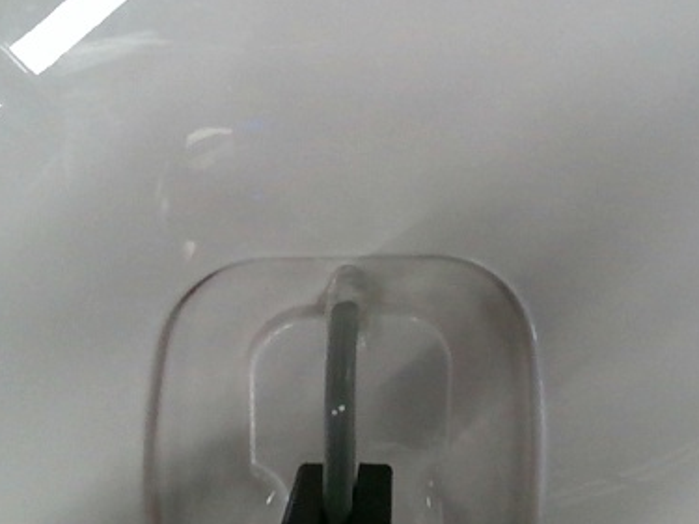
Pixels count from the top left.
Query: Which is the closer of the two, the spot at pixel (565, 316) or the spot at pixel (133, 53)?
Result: The spot at pixel (133, 53).
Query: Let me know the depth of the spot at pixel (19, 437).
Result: 17.9cm.
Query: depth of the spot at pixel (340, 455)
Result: 15.1cm.
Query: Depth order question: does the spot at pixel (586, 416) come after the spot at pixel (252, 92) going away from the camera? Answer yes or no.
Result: Yes.
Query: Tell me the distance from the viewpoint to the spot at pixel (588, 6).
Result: 16.4cm.
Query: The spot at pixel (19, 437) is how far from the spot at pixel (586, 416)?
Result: 14.3cm.
